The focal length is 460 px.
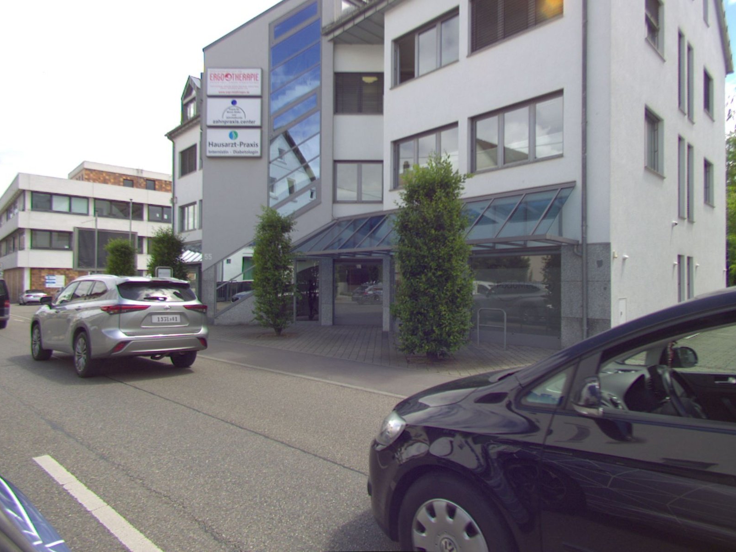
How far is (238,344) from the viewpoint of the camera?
12.3 m

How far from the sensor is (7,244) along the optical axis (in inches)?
2238

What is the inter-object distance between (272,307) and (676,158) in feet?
41.6

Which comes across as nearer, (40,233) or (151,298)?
(151,298)

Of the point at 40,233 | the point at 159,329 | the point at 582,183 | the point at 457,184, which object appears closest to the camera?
the point at 159,329

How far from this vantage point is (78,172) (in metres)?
52.8

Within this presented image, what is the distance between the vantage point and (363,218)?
1560 centimetres

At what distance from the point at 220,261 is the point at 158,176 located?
147ft

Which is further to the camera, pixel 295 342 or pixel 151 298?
pixel 295 342

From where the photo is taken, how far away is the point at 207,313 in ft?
26.4

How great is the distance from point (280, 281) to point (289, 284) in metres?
0.33

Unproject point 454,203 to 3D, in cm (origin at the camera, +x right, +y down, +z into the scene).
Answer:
(169, -137, 889)

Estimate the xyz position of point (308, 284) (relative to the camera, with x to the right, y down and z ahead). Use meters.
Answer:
(-2.70, 0.41, 21.15)

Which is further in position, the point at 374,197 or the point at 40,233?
the point at 40,233

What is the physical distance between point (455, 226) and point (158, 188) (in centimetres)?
5472

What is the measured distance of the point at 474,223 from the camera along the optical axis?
9.31 meters

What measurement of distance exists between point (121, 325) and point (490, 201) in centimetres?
900

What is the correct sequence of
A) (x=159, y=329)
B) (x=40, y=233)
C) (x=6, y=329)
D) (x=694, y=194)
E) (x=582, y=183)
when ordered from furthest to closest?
(x=40, y=233) → (x=6, y=329) → (x=694, y=194) → (x=582, y=183) → (x=159, y=329)

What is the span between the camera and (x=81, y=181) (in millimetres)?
51686

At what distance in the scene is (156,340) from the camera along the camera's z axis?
23.8 ft

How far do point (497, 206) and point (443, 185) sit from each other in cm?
311

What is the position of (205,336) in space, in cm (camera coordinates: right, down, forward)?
(-283, 101, 808)

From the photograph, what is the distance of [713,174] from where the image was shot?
17056 mm
